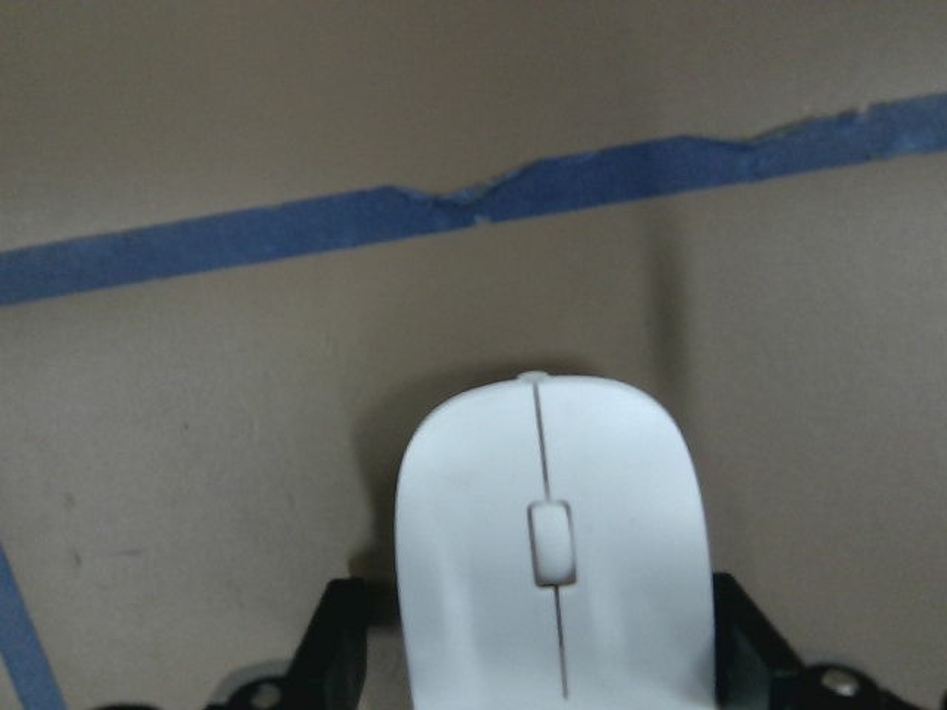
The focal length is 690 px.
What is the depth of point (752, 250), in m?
0.130
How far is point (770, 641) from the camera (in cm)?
12.0
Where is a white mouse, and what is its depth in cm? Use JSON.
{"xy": [551, 536], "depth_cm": 12.2}
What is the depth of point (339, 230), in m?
0.129
